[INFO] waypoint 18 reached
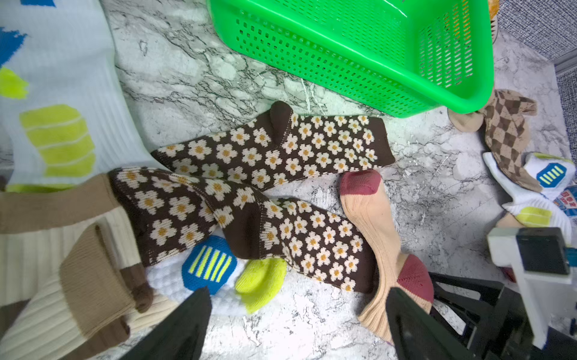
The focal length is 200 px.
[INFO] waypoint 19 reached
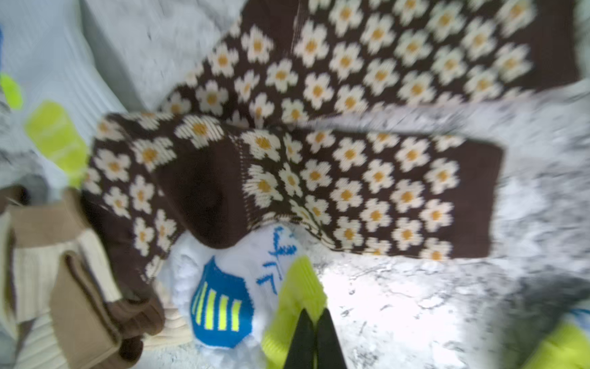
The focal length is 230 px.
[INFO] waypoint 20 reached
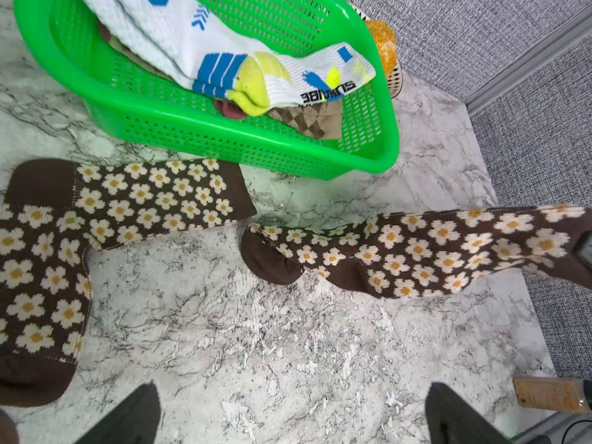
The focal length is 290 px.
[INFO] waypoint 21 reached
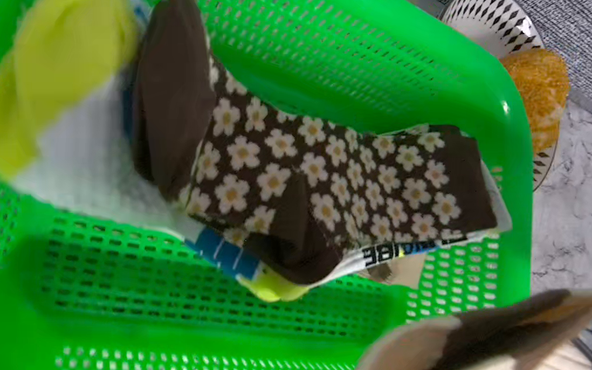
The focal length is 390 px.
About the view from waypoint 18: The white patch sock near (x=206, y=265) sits 177 millimeters from the camera.
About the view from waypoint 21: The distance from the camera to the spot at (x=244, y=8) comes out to 247 millimeters.
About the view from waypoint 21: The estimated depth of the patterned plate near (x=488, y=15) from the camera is 452 millimeters.
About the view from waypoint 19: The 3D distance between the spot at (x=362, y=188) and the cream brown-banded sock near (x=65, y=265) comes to 189 millimeters.
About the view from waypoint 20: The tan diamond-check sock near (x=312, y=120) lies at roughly 424 millimeters from the camera.
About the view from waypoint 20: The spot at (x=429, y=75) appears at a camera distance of 769 millimeters.
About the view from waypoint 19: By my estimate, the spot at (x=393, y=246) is 150 millimeters from the camera.
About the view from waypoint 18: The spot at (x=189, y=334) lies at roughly 78 millimeters from the camera.
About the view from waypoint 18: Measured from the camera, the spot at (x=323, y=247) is 235 millimeters away.
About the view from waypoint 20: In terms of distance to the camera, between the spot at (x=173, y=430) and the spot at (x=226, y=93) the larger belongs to the spot at (x=226, y=93).
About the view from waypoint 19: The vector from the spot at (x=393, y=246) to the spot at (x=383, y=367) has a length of 86 millimeters.
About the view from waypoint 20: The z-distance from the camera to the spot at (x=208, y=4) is 378 millimeters.
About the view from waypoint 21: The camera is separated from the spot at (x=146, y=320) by 247 millimeters.
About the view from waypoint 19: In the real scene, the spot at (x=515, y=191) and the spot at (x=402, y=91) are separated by 96 millimeters, point to point.
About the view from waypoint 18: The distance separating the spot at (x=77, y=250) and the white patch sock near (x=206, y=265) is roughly 88 millimeters.
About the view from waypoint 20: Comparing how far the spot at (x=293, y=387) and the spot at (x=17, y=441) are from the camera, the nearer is the spot at (x=17, y=441).
